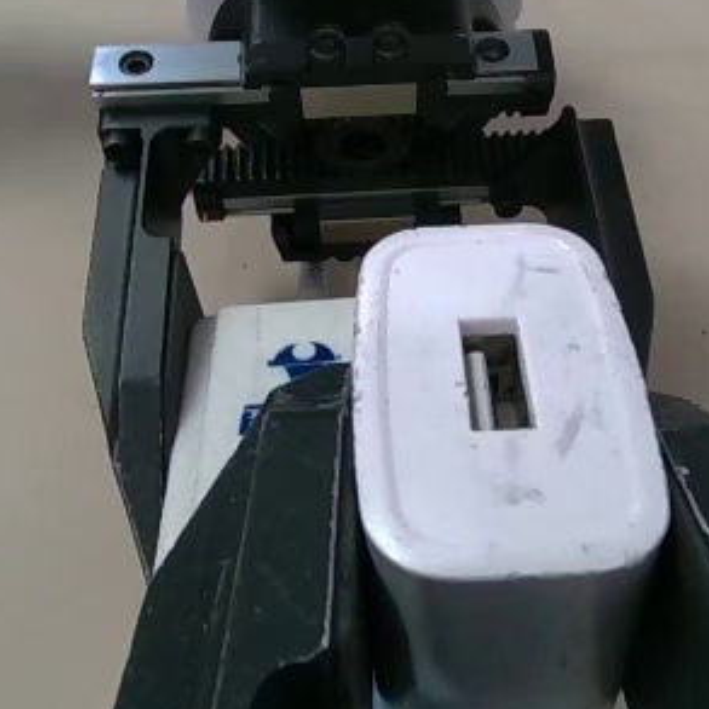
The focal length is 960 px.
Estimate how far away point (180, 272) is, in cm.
15.1
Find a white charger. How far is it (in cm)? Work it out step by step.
Position in the image: (504, 446)
Opposite edges: (367, 531), (669, 509)
Span in pixels = √((669 − 367)² + (531 − 509)²) = 303 px
Actual span ≈ 2.2 cm
Distance = focal length × actual span ÷ span in pixels = 960 × 2.2 ÷ 303 = 7.0 cm
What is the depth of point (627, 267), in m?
0.155
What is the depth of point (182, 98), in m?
0.159
